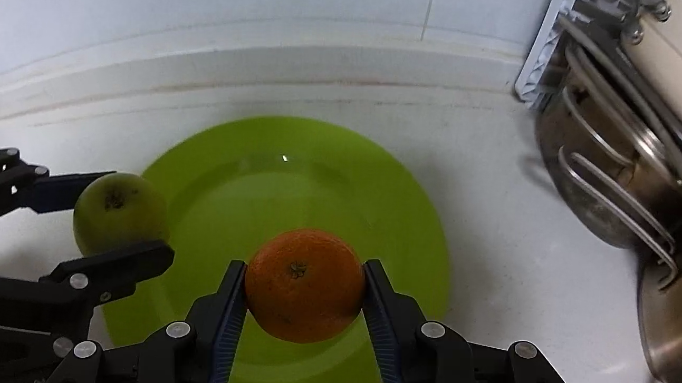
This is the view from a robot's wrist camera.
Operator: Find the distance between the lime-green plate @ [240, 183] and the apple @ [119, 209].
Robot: About 11.5 centimeters
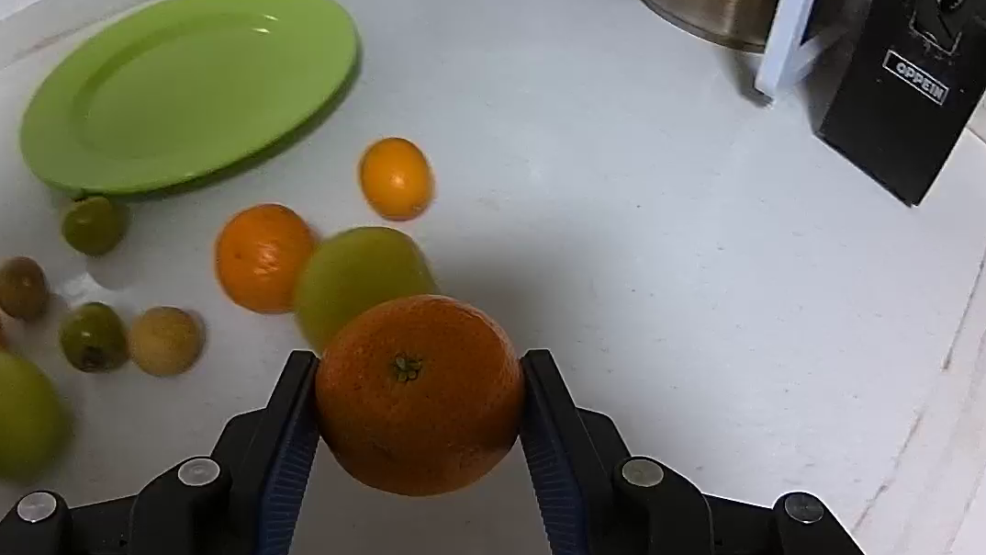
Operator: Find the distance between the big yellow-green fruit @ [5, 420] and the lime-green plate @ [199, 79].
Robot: About 23.9 centimeters
